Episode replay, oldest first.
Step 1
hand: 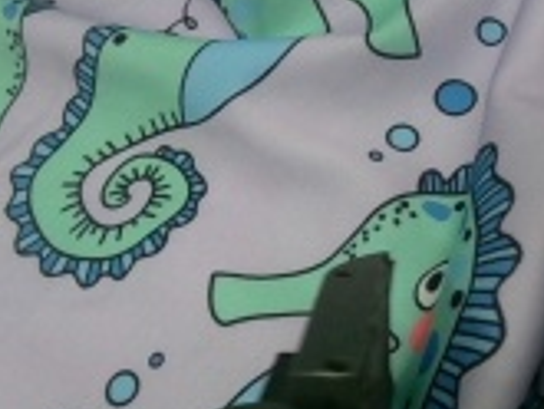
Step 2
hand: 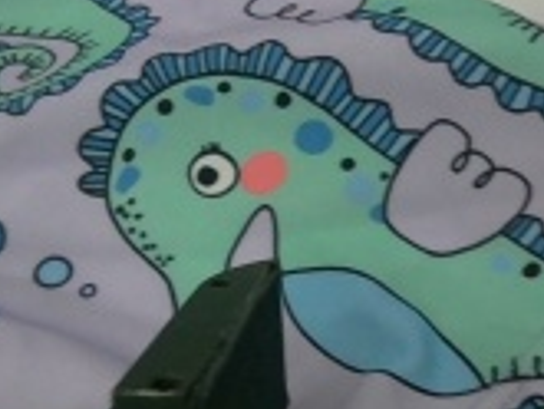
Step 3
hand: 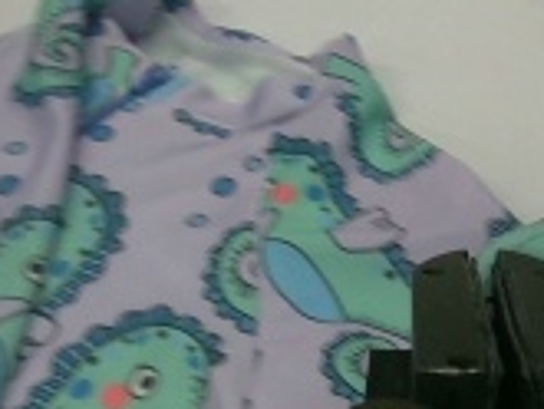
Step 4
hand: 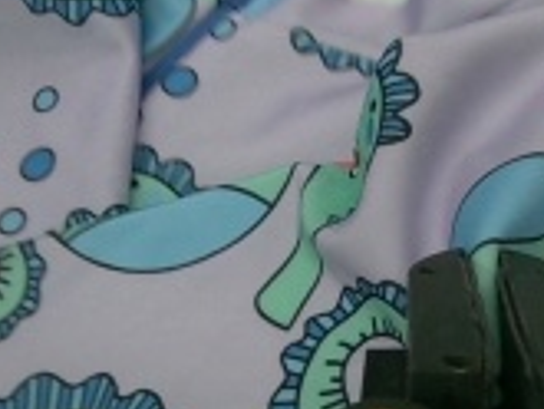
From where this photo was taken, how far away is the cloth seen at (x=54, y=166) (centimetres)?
16.1 cm.
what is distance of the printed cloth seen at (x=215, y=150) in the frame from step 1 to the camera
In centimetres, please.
12.9 cm.
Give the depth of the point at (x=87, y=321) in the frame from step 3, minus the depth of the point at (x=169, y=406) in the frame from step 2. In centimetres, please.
15.4 cm.
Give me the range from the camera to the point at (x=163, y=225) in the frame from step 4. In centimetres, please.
14.2 cm.
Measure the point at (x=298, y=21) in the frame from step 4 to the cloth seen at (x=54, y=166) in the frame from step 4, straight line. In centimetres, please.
6.1 cm.
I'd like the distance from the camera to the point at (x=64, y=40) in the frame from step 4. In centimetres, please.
17.6 cm.
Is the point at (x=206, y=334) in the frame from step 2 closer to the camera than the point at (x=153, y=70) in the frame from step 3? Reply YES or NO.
YES.
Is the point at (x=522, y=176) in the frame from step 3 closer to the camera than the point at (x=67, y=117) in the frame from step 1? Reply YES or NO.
NO.
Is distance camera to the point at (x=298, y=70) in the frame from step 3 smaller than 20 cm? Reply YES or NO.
NO.
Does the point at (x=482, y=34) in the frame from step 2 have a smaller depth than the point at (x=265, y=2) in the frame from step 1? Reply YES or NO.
YES.
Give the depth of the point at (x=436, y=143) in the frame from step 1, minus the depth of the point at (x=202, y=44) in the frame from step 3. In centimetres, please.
-20.5 cm.
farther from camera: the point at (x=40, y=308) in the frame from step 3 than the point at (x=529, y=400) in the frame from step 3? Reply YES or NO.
YES.
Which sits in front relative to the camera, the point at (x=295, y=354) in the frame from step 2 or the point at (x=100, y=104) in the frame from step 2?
The point at (x=295, y=354) in the frame from step 2.
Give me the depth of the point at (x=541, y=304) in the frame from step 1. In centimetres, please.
8.5 cm.
